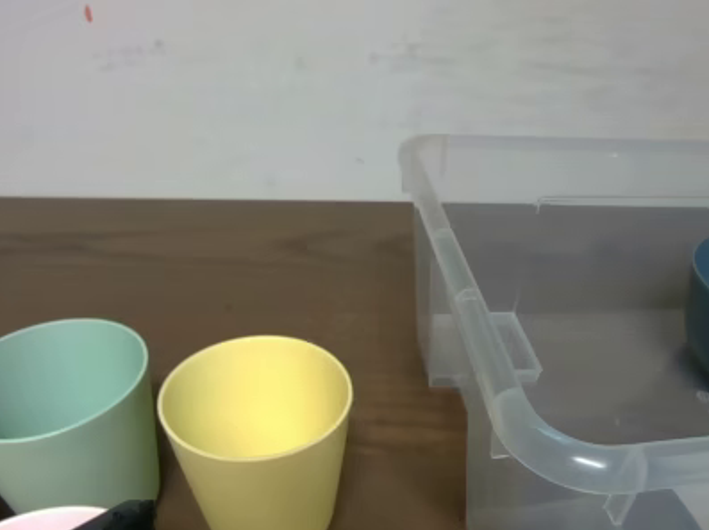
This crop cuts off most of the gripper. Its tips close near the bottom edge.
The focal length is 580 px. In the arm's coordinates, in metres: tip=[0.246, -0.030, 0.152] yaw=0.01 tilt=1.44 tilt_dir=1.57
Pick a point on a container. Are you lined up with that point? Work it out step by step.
Container: at (567, 445)
Where the gripper would land if lowered straight down: below the image
Gap right in the image ≈ 0.043 m
Gap up in the image ≈ 0.053 m
Image right, in the arm's axes = (cos(yaw), sin(yaw)) = (cos(0.01), sin(0.01)) = (1.000, 0.010)
Image up, in the arm's axes = (-sin(yaw), cos(yaw)) = (-0.010, 1.000)
Move = gap right × image right + gap up × image up = 0.043 × (1.000, 0.010) + 0.053 × (-0.010, 1.000) = (0.042, 0.053) m
New position = tip + move = (0.246, -0.030) + (0.042, 0.053) = (0.288, 0.023) m
Distance to move = √(0.042² + 0.053²) = 0.068 m
Lined up (within 0.02 m)? 0.068 ≥ 0.02, so no
